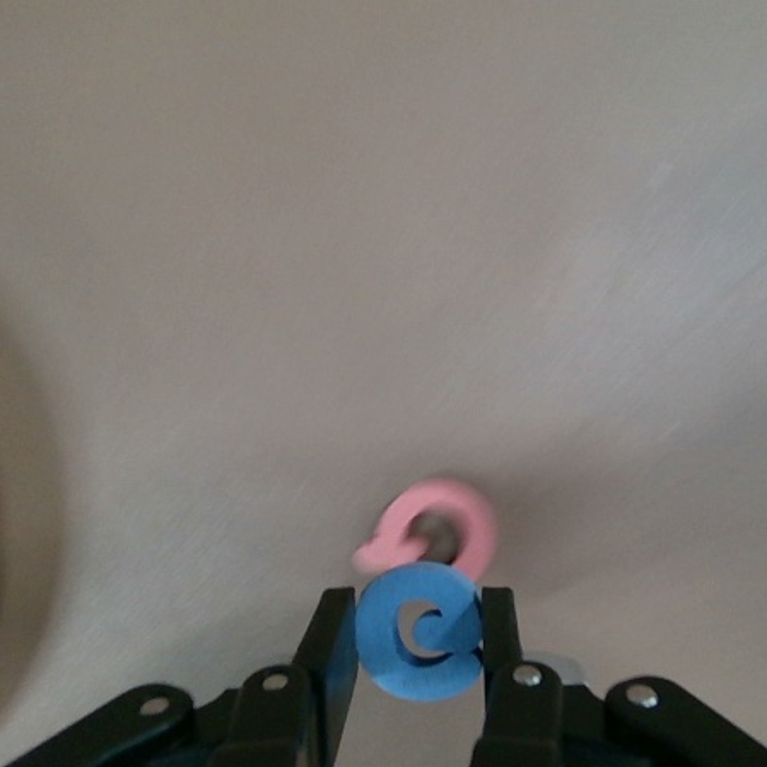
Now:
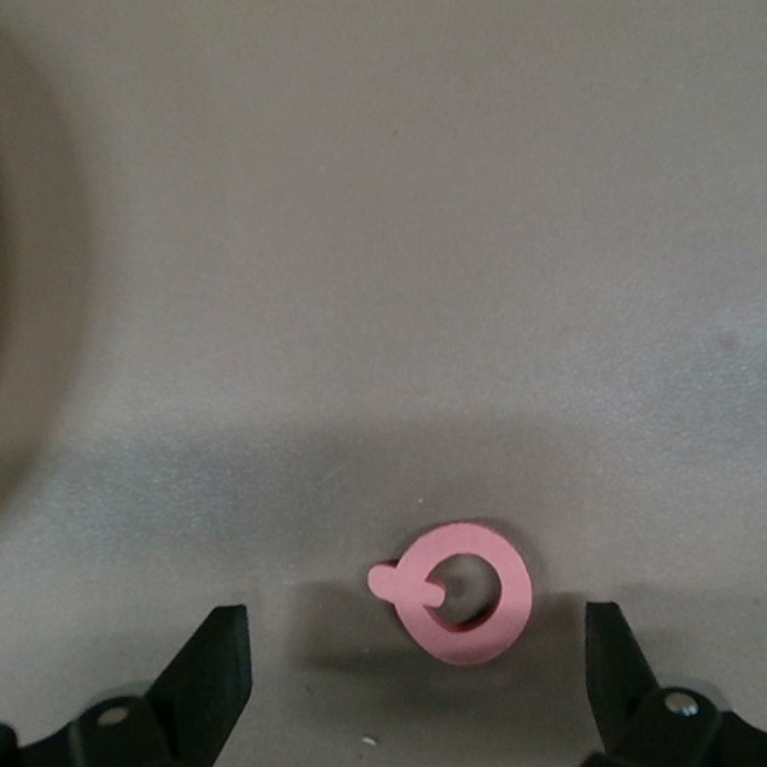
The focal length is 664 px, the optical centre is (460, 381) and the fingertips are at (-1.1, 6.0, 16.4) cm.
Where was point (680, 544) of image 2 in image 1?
[585, 440]
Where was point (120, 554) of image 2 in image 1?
[158, 619]
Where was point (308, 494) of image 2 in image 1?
[288, 513]
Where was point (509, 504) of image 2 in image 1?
[448, 457]
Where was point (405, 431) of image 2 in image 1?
[345, 435]
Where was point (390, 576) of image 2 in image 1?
[373, 551]
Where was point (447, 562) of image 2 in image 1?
[418, 520]
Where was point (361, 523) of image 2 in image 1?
[338, 519]
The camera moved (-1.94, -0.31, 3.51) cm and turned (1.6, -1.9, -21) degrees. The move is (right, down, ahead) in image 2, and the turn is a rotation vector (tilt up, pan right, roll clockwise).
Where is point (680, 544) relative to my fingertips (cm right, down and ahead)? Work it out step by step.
Match in image 1: (585, 440)
Lens distortion: small
Without the rotation = (585, 440) rotated by (-1.6, 1.9, 21) degrees = (575, 504)
Shift in x = 575 − 680 = -105 px
Pixels from centre = 575 − 460 = 115 px
Depth = (focal length × move right − pixels from centre × move ahead) ÷ shift = (664 × (-1.94) − 115 × 3.51) ÷ (-105) = (-1288.16 − 403.65) ÷ (-105) = -1691.81 ÷ (-105) = 16.1 cm
Right of the camera = (x − centre x) × depth ÷ focal length = (680 − 460) × 16.1 ÷ 664 = 5.3 cm
Down from the camera = (y − centre y) × depth ÷ focal length = (544 − 381) × 16.1 ÷ 664 = 4.0 cm
From the fingertips = (right, down, depth) − fingertips = (5.3, 4.0, 16.1) − (-1.1, 6.0, 16.4) = (6.4, -2.0, -0.3) cm
Between the fingers? no
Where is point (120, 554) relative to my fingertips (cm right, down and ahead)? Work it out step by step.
Match in image 1: (158, 619)
Lens distortion: small
Without the rotation = (158, 619) rotated by (-1.6, 1.9, 21) degrees = (114, 516)
Shift in y = 516 − 554 = -38 px
Pixels from centre = 516 − 381 = 135 px
Depth = (focal length × move down − pixels from centre × move ahead) ÷ shift = (664 × (-0.31) − 135 × 3.51) ÷ (-38) = (-205.84 − 473.85) ÷ (-38) = -679.69 ÷ (-38) = 17.9 cm
Right of the camera = (x − centre x) × depth ÷ focal length = (120 − 460) × 17.9 ÷ 664 = -9.2 cm
Down from the camera = (y − centre y) × depth ÷ focal length = (554 − 381) × 17.9 ÷ 664 = 4.7 cm
From the fingertips = (right, down, depth) − fingertips = (-9.2, 4.7, 17.9) − (-1.1, 6.0, 16.4) = (-8.1, -1.3, 1.5) cm
Between the fingers? no
